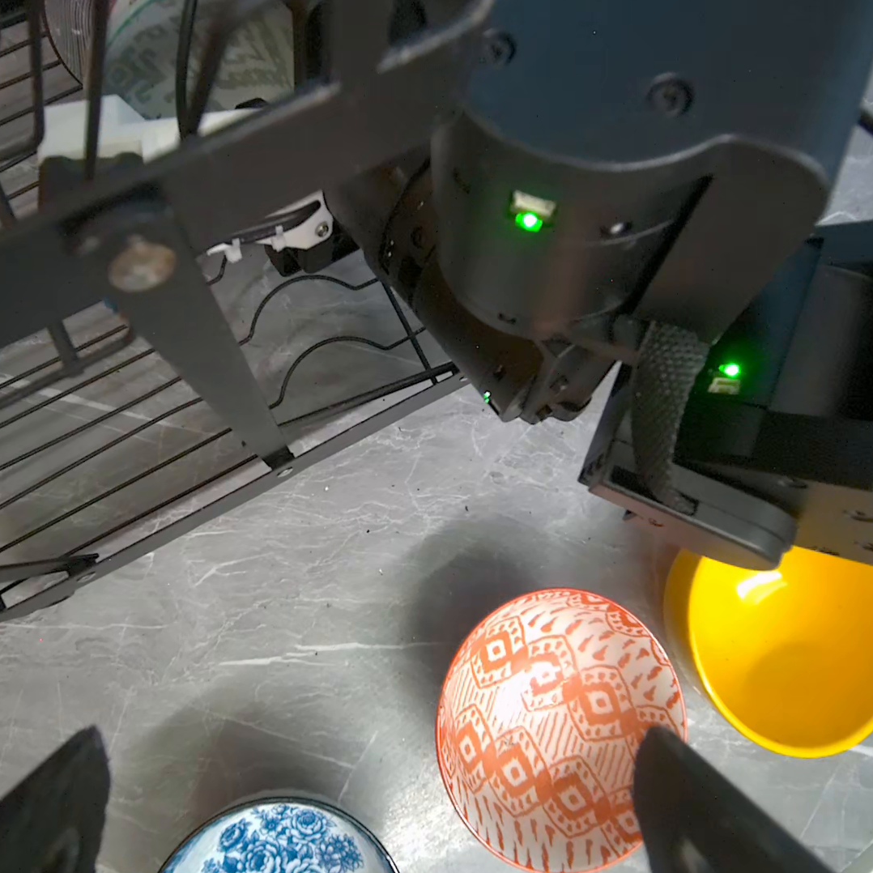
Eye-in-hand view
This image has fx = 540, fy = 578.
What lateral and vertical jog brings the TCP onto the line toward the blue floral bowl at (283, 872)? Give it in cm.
left 4.4 cm; down 21.3 cm

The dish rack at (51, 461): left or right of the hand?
left

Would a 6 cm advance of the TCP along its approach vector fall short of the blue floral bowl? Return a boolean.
true

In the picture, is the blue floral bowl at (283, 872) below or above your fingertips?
below

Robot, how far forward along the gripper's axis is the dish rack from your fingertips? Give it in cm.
20.0 cm

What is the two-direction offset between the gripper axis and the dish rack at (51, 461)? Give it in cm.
left 17.1 cm; down 4.9 cm

